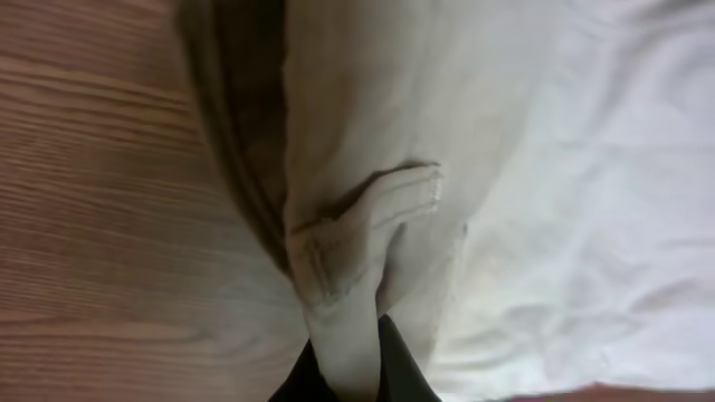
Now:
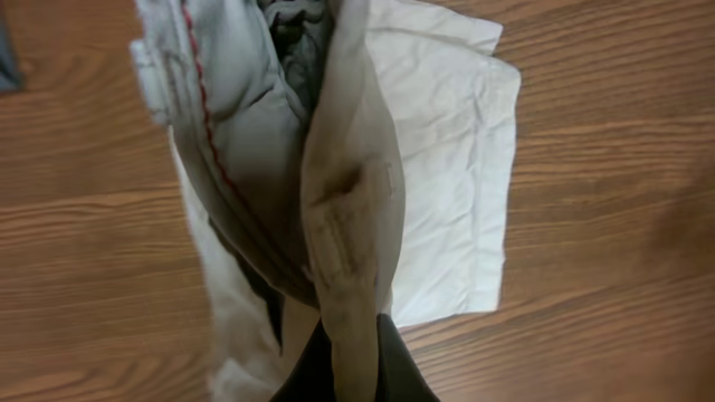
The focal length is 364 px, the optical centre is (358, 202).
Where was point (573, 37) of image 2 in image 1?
out of view
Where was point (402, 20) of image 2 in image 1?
out of view
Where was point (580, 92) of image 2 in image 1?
out of view
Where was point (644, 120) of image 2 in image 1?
out of view
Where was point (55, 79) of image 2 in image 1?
out of view
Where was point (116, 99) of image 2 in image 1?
out of view
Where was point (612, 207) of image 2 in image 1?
out of view
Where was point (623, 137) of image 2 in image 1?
out of view
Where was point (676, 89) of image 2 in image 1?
out of view
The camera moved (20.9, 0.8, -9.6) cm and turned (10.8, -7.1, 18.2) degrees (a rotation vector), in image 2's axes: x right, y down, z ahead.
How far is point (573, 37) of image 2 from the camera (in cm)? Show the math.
In image 1: out of view, so can't triangulate
Depth by eye ≈ 33.7 cm
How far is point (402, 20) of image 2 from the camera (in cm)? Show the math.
In image 1: out of view, so can't triangulate
Depth by eye ≈ 31.9 cm
